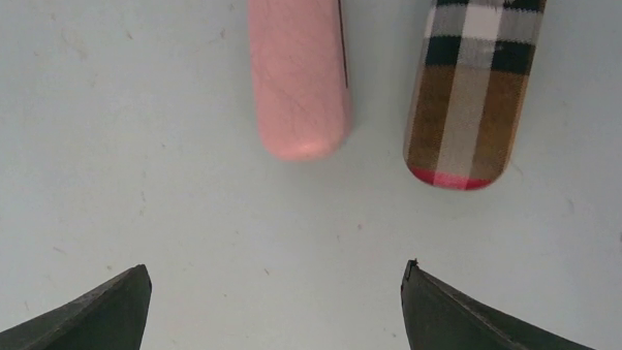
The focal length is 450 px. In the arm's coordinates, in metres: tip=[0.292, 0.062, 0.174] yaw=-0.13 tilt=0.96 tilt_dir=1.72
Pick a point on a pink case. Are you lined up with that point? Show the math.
Pink case: pixel (294, 6)
Going straight down, the gripper lands at: (364, 255)
Gap right in the image: about -0.036 m
Gap up in the image: about 0.160 m
Image right, in the arm's axes = (cos(yaw), sin(yaw)) = (cos(-0.13), sin(-0.13)) = (0.992, -0.130)
Image up, in the arm's axes = (-sin(yaw), cos(yaw)) = (0.130, 0.992)
Move = gap right * image right + gap up * image up = -0.036 * (0.992, -0.130) + 0.160 * (0.130, 0.992) = (-0.015, 0.163) m
Target = tip + move = (0.292, 0.062) + (-0.015, 0.163) = (0.277, 0.225) m
Distance to move = sqrt((-0.015)^2 + 0.163^2) = 0.164 m
Lined up (within 0.02 m)? 0.164 >= 0.02, so no
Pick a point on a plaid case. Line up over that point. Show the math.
Plaid case: pixel (486, 13)
Going straight down, the gripper lands at: (364, 255)
Gap right in the image: about 0.075 m
Gap up in the image: about 0.136 m
Image right, in the arm's axes = (cos(yaw), sin(yaw)) = (cos(-0.13), sin(-0.13)) = (0.992, -0.130)
Image up, in the arm's axes = (-sin(yaw), cos(yaw)) = (0.130, 0.992)
Move = gap right * image right + gap up * image up = 0.075 * (0.992, -0.130) + 0.136 * (0.130, 0.992) = (0.092, 0.125) m
Target = tip + move = (0.292, 0.062) + (0.092, 0.125) = (0.384, 0.187) m
Distance to move = sqrt(0.092^2 + 0.125^2) = 0.155 m
Lined up before moving (within 0.02 m)? 0.155 >= 0.02, so no
